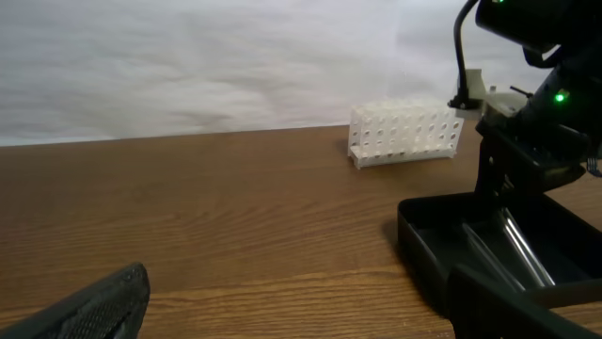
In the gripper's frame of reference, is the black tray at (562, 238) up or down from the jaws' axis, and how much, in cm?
Move the gripper 13.9 cm down.
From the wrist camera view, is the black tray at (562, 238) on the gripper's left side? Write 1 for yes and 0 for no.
0
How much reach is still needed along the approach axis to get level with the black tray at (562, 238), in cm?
20.9 cm more.
